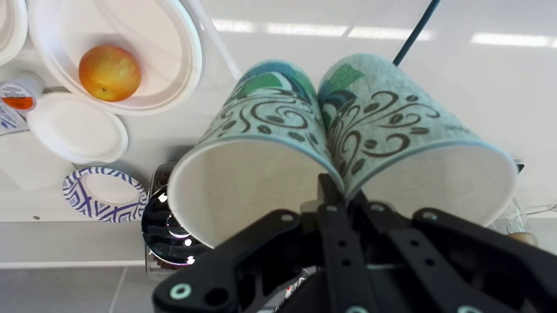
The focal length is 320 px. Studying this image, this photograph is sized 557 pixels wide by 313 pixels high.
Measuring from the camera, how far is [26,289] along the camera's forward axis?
0.567 meters

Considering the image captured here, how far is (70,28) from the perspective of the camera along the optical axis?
1.438ft

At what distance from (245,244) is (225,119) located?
0.070 metres

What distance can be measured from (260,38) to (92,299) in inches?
20.82

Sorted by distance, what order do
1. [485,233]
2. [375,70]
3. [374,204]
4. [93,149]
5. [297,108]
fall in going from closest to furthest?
[485,233]
[374,204]
[297,108]
[375,70]
[93,149]

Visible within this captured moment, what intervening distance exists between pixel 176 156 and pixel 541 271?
576 millimetres

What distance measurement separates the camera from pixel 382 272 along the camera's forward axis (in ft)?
0.309

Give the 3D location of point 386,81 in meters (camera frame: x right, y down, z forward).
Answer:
(0.060, -0.044, 0.180)

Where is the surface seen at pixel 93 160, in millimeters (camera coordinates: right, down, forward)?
(-343, 2, 585)

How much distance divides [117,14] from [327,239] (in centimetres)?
46.0

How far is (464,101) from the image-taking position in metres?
0.549

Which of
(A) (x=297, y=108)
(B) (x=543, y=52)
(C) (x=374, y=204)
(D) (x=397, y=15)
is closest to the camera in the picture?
(C) (x=374, y=204)

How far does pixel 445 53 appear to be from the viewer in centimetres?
49.0

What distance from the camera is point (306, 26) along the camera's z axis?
0.454 m

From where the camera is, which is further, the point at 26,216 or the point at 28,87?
the point at 26,216

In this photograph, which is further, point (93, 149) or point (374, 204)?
point (93, 149)

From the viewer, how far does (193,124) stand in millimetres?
555

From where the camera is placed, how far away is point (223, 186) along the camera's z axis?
0.184 m

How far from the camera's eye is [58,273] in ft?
1.948

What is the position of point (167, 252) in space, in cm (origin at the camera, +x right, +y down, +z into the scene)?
(-16.7, 13.9, 47.3)

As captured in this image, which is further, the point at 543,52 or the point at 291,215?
the point at 543,52

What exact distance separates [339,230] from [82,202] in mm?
675

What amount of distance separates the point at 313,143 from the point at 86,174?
23.11 inches
